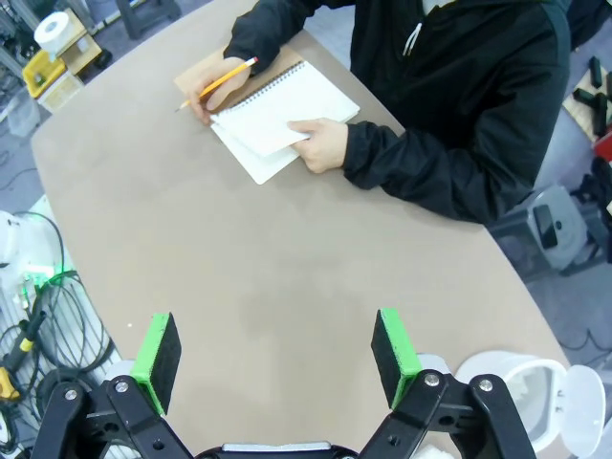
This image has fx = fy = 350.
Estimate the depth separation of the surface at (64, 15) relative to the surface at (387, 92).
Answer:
635 mm
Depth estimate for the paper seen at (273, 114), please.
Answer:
556 mm
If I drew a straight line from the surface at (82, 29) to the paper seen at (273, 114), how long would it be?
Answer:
1611 mm
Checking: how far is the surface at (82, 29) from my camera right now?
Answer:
1306 mm
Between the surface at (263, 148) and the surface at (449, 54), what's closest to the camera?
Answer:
the surface at (449, 54)
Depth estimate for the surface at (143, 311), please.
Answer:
501 mm
